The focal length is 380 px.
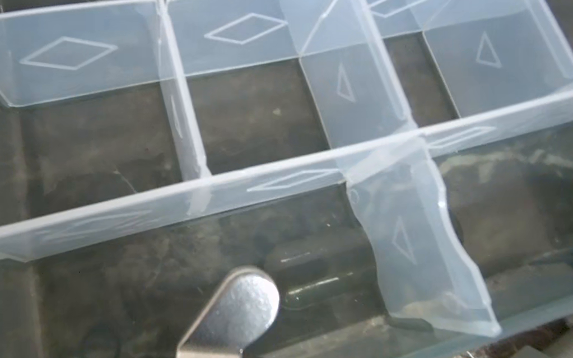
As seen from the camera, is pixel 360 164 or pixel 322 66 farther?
pixel 322 66

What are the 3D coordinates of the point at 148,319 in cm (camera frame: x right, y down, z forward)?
(-5.6, 5.3, 14.5)

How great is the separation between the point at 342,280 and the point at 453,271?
0.050 meters

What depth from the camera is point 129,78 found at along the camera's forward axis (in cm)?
15.9

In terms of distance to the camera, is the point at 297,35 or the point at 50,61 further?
the point at 297,35

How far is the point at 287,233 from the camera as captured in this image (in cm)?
17.1

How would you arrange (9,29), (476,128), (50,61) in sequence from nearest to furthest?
(9,29) → (50,61) → (476,128)

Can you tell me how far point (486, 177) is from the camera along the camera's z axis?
0.701ft

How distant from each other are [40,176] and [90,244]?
0.037m

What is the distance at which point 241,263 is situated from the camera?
6.38 inches

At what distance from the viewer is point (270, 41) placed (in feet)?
0.564

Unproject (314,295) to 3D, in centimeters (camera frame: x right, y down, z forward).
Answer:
(1.0, 4.6, 16.9)

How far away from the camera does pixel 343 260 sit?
0.175 metres

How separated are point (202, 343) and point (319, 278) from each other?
8.6 cm

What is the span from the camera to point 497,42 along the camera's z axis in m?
0.188

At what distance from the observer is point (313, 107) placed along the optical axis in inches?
7.59

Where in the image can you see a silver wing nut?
(242,306)

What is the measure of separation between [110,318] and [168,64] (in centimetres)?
9.6
